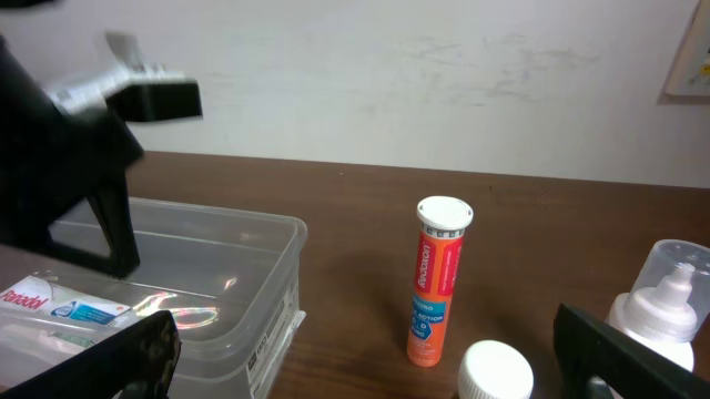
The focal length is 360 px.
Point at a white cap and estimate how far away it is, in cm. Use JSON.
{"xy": [494, 371], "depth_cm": 15.1}
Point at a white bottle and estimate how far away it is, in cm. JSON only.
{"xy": [657, 314], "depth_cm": 18.1}
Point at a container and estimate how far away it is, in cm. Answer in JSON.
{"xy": [445, 214], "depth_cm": 22.0}
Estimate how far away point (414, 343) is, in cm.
27.4
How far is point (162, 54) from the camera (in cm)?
58.8
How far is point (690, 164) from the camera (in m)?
0.533
